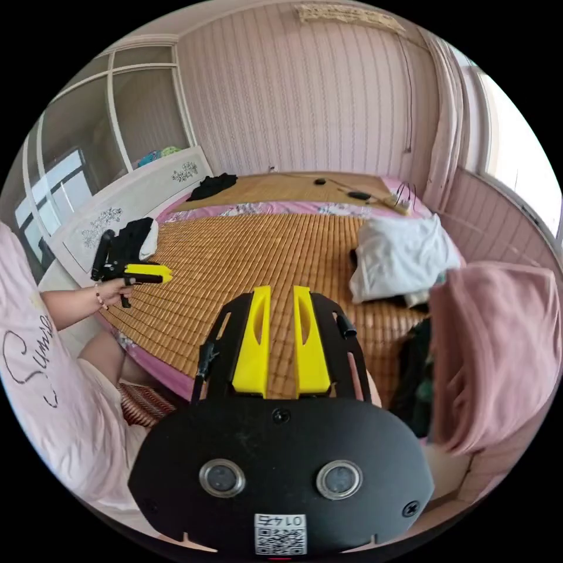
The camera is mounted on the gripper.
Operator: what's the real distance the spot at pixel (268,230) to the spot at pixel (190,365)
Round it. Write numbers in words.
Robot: Twenty-four inches
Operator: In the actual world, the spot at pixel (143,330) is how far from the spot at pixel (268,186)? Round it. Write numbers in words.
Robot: Fifty-two inches
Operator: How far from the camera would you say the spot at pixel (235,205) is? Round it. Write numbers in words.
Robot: Forty-one inches
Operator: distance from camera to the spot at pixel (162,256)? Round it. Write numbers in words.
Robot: Twenty-nine inches
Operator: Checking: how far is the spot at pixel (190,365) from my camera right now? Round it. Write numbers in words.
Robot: Fourteen inches
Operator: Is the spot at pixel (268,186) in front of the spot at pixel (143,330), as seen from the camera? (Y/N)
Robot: N
